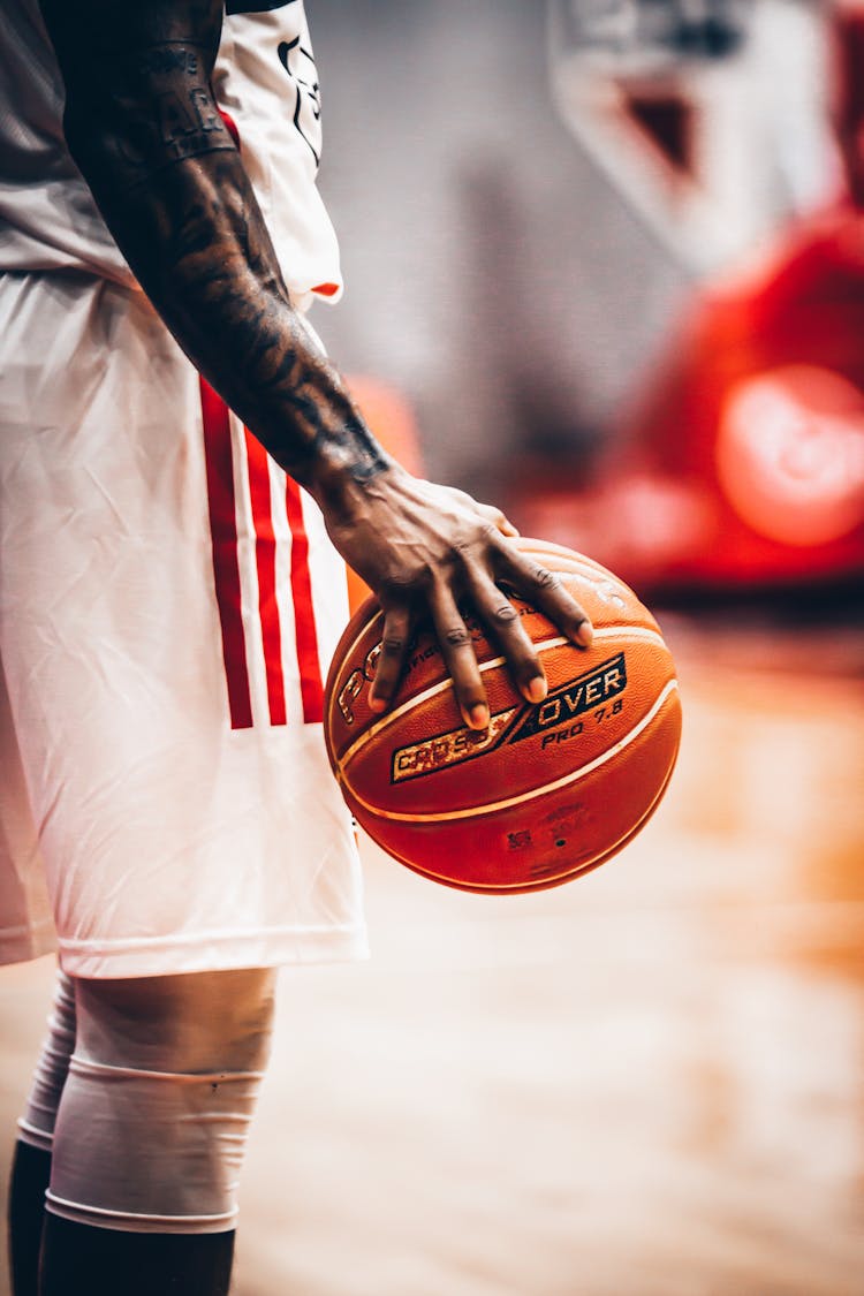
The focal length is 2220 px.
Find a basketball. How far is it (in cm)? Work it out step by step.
Location: (523, 749)
Endpoints: (345, 796), (676, 690)
Apparent size = sqrt((676 - 345)^2 + (796 - 690)^2) = 348 px
True size: about 23.8 cm
Distance from the camera = focal length * true size / apparent size = 2220 * 23.8 / 348 = 151.8 cm
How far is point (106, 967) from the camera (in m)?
1.451
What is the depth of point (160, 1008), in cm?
147.2
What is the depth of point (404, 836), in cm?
153.5
